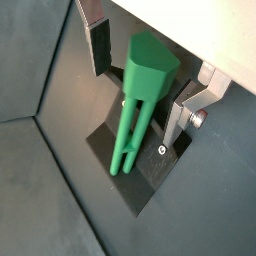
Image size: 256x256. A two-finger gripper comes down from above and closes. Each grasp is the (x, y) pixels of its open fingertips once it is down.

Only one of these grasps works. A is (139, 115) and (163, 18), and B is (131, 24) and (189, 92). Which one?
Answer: B

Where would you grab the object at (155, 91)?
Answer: [[132, 24], [168, 115]]

